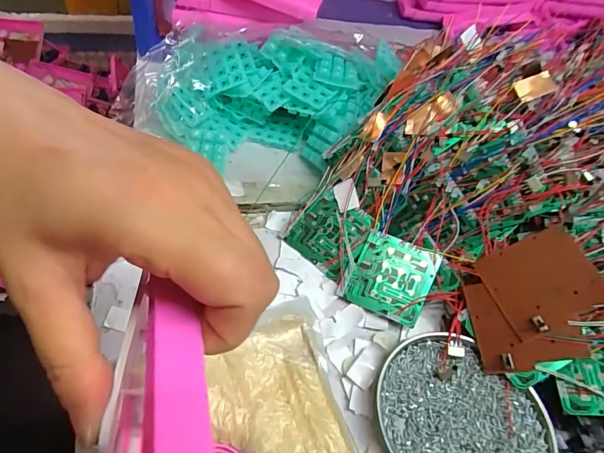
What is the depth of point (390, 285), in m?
0.381
